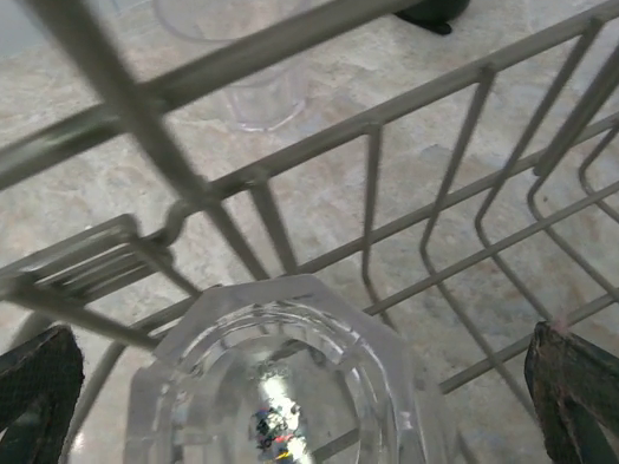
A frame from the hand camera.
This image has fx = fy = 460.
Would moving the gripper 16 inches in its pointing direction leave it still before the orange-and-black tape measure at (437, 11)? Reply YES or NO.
NO
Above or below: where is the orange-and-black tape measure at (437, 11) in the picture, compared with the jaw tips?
above
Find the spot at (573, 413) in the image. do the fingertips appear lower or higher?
higher
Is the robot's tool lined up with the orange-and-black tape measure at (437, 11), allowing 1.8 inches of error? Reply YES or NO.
NO
